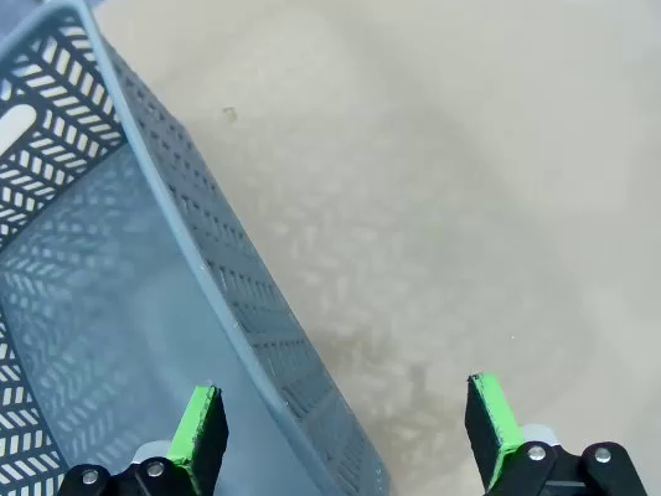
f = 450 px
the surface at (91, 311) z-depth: 0.27m
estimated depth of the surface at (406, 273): 0.25m
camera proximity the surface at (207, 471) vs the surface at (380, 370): The surface at (207, 471)
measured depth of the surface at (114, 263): 0.27m
